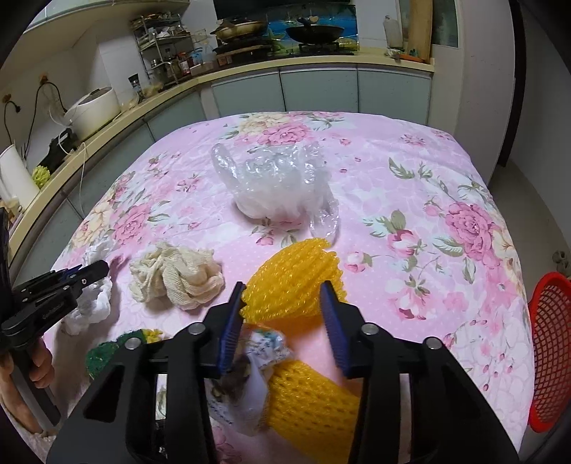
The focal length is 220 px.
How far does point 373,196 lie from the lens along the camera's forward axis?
0.688 ft

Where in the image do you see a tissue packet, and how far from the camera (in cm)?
(250,375), 8.8 cm

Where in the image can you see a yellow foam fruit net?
(300,278)

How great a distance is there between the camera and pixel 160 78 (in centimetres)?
92.7

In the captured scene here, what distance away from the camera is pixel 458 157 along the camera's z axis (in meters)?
0.24

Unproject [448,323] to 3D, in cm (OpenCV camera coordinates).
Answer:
(11.8, 6.4, 11.5)

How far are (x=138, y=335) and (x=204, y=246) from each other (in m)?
0.10

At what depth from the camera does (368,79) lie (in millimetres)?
770

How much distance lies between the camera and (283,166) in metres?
0.16

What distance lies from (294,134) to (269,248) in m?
0.22

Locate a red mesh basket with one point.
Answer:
(550, 350)

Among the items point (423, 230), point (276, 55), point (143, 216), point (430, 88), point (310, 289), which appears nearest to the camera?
point (310, 289)

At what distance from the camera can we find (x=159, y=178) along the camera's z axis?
0.31m

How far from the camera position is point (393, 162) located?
0.24m

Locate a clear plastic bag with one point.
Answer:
(278, 186)

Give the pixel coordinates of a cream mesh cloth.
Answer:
(178, 275)

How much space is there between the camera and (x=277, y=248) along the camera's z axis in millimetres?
187

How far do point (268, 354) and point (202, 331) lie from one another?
4.0 centimetres

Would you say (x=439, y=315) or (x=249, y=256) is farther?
(x=249, y=256)

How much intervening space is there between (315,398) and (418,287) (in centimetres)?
10.8

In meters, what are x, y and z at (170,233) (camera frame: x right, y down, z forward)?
(-0.126, -0.001, 0.224)

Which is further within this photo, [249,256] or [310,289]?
[249,256]
